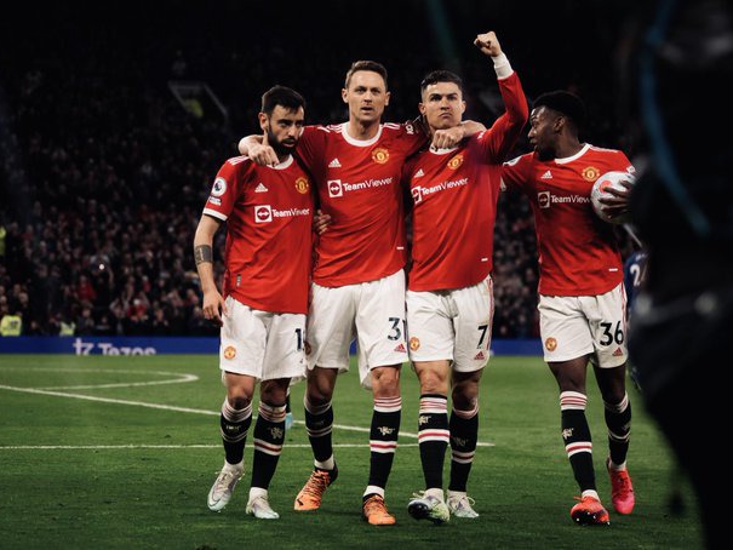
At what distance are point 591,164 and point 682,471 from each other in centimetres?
1000

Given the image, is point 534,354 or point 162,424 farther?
point 534,354

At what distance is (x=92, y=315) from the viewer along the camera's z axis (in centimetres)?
5412

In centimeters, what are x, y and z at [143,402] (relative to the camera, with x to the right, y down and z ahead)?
(-266, 153, 2867)

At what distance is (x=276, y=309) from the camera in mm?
13695

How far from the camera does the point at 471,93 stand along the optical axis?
73.6m

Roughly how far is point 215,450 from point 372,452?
597cm

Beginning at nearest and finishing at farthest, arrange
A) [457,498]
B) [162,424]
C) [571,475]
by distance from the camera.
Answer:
[457,498] → [571,475] → [162,424]

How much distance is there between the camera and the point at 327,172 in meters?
14.1

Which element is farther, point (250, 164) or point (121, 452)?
point (121, 452)

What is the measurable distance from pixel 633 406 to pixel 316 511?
1616 cm

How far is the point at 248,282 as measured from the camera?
13.8 meters

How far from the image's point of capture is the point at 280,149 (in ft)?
46.0

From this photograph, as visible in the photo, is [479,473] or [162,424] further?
[162,424]

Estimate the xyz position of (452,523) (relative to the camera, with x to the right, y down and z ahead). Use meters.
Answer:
(0.46, 1.33, 12.80)

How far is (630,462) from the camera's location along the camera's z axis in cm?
1856

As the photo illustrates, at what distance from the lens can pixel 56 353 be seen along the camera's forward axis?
5149cm

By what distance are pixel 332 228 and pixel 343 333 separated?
62cm

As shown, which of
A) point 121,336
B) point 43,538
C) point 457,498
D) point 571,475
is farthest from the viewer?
point 121,336

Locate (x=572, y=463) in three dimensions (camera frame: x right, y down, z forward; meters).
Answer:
(1.16, 1.06, 13.52)

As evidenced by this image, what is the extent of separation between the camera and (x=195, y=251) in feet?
45.4

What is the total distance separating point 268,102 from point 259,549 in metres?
3.55

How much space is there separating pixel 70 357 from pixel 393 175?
114 feet
